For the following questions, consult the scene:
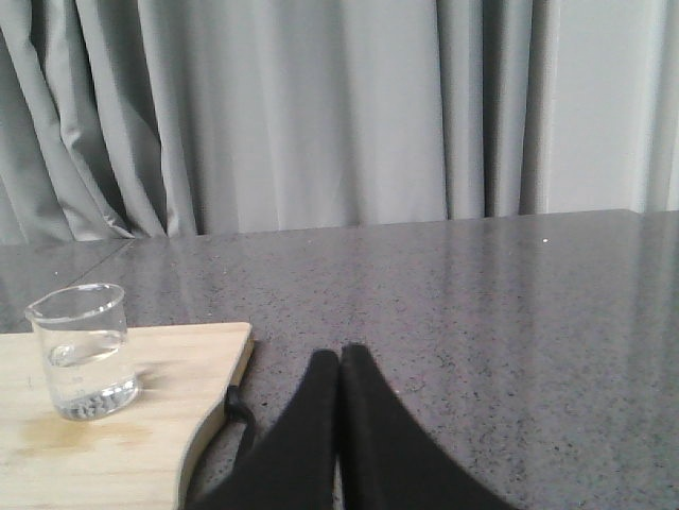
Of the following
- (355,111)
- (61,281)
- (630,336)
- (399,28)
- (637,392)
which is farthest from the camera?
(355,111)

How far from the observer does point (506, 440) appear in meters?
0.274

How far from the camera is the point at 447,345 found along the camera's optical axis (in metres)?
0.375

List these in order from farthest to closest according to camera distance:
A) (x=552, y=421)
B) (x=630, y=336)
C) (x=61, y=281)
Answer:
(x=61, y=281) > (x=630, y=336) > (x=552, y=421)

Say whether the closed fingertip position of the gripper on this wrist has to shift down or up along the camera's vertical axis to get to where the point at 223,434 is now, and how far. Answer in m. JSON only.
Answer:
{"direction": "down", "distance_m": 0.074}

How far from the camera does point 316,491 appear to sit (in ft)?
0.210

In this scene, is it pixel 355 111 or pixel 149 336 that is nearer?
pixel 149 336

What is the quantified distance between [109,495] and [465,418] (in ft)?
0.599

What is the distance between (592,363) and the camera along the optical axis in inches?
13.40

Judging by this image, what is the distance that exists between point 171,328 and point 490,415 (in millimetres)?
233

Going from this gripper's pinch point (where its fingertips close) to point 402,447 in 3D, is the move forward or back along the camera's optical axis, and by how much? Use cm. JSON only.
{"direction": "back", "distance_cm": 4.3}

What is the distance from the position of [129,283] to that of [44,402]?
9.85 inches

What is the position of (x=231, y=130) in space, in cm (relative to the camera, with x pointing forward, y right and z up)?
(71.2, -15.3, 15.5)

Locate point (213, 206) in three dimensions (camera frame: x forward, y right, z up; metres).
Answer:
(0.735, -0.183, 0.053)

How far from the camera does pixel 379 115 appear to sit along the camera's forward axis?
67.4cm

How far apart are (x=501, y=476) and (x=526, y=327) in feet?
0.541

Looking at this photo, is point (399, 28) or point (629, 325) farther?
point (399, 28)

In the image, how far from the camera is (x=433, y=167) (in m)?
0.689

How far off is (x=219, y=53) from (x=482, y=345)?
0.517 meters

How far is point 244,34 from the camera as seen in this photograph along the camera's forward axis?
664 mm

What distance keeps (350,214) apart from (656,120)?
404 millimetres

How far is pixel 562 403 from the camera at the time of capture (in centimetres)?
30.2

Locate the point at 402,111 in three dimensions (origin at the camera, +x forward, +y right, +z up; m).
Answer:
(0.668, 0.076, 0.170)

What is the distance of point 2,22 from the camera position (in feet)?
2.035

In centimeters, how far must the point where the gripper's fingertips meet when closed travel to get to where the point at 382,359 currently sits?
25.0

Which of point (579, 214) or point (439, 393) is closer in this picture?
point (439, 393)

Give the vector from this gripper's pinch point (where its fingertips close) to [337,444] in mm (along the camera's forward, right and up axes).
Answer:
(-33, -2, -1)
